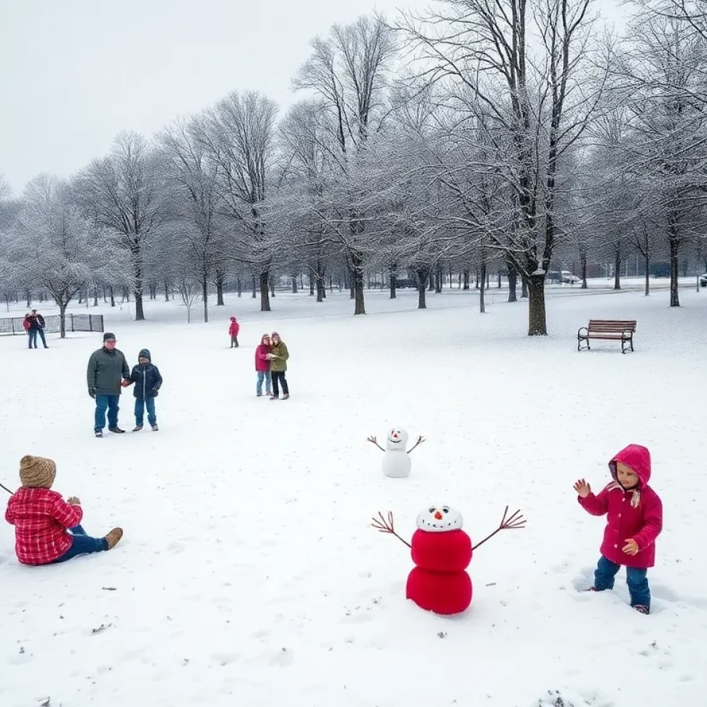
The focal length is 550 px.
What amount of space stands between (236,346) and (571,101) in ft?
49.4

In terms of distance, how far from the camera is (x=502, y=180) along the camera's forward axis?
1909 cm

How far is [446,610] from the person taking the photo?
4.06m

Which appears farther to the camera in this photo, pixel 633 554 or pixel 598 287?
pixel 598 287

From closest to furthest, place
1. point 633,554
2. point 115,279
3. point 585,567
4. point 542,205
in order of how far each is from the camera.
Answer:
1. point 633,554
2. point 585,567
3. point 542,205
4. point 115,279

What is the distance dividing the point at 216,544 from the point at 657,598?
3.90m

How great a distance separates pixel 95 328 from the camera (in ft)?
110

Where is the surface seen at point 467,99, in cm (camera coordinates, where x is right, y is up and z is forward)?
(403, 894, 1931)

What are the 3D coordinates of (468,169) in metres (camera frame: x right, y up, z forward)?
(3.80, 6.08, 18.09)

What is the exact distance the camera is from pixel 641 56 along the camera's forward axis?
53.8ft

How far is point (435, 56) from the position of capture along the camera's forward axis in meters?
18.6

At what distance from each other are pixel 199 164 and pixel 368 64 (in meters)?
15.2

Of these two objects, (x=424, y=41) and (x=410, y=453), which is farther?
(x=424, y=41)

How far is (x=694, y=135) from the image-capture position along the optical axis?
1601 cm

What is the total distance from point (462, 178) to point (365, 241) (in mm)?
7586

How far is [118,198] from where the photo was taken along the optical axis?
1586 inches

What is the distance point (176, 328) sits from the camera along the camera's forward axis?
3265 cm

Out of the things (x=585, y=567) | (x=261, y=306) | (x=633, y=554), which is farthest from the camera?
(x=261, y=306)

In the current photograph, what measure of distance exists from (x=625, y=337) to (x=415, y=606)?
13940 mm

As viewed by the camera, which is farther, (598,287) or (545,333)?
(598,287)

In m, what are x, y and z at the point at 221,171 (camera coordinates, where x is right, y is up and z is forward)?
(-9.78, 13.51, 40.77)

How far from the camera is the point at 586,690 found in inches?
130

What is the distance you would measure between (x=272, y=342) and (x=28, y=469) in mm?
7596
